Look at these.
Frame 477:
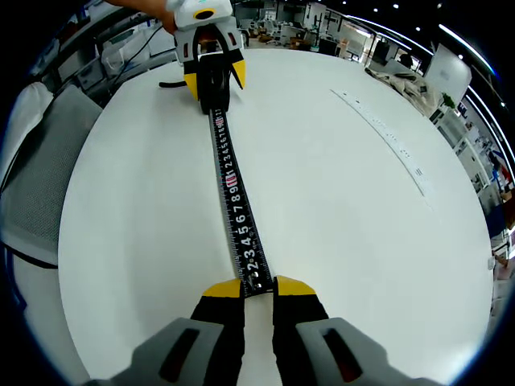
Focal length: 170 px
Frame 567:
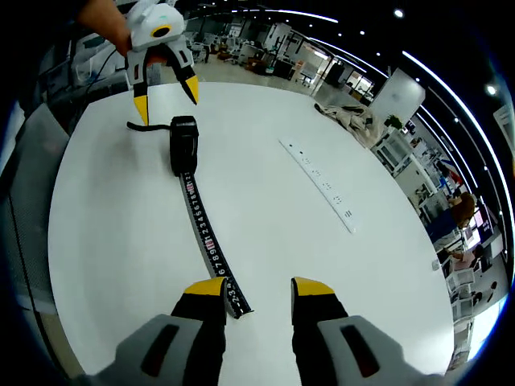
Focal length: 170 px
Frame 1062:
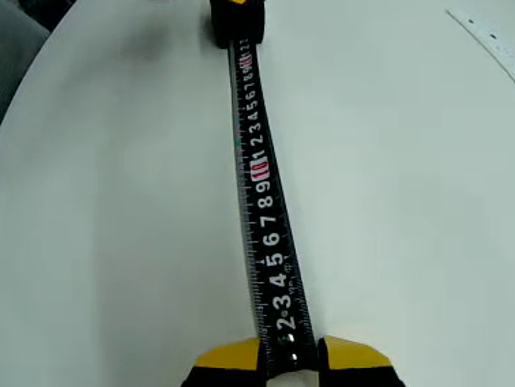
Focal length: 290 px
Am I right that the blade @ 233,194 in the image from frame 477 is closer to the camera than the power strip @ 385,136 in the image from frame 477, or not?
Yes.
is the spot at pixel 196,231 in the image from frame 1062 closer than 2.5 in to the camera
No.
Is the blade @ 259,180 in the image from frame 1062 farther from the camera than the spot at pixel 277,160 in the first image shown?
No.
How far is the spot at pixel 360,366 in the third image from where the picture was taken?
~3 in.
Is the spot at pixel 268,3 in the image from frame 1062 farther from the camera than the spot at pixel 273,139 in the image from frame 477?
Yes.
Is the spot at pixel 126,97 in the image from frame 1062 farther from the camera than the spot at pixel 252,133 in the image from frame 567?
No.
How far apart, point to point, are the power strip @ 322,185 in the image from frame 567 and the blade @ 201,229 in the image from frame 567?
~12 in.
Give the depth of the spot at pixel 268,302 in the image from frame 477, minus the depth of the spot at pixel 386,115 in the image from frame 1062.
-2 in.
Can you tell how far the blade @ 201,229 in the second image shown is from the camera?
~9 in.
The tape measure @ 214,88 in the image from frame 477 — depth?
~7 in.
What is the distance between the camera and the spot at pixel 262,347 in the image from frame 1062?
~4 in.
